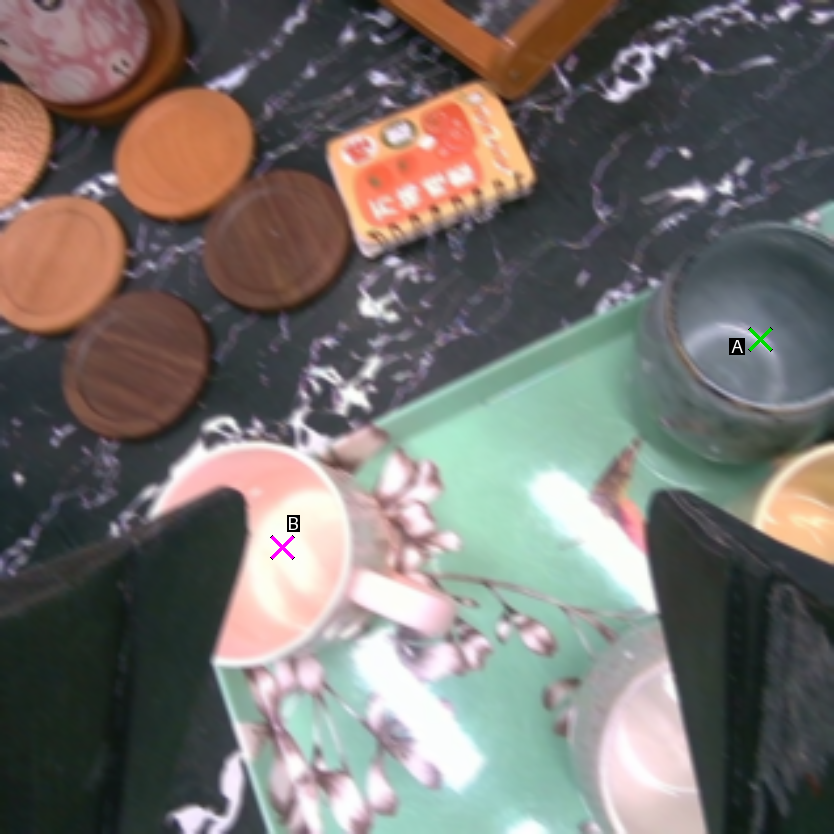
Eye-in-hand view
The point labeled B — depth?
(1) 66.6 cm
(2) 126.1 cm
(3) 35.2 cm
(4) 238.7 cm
(3)
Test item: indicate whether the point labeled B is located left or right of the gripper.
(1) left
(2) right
(1)
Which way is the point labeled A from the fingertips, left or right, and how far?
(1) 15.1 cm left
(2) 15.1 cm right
(2)
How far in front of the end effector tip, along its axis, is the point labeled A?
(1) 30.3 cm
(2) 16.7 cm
(2)
